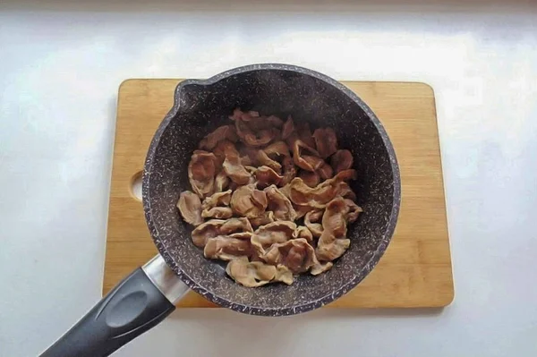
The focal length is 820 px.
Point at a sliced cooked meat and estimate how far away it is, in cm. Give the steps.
Location: (333, 232)
Endpoints: (328, 260), (339, 197)
Size in pixels = √((339 - 328)² + (260 - 197)²) = 64 px
Physical size ≈ 5.3 cm
Depth = focal length · physical size / size in pixels = 820 · 5.3 / 64 = 67.9 cm
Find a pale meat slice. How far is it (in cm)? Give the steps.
Location: (294, 256)
Endpoints: (267, 250), (330, 266)
Size in pixels = √((330 - 267)² + (266 - 250)²) = 65 px
Physical size ≈ 5.3 cm
Depth = focal length · physical size / size in pixels = 820 · 5.3 / 65 = 66.9 cm
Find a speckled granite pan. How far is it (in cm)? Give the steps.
Location: (280, 102)
Endpoints: (149, 147), (396, 215)
Size in pixels = √((396 - 149)² + (215 - 147)²) = 256 px
Physical size ≈ 20.8 cm
Depth = focal length · physical size / size in pixels = 820 · 20.8 / 256 = 66.6 cm
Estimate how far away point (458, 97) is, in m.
0.810
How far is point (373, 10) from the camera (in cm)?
84.6
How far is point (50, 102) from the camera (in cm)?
79.5
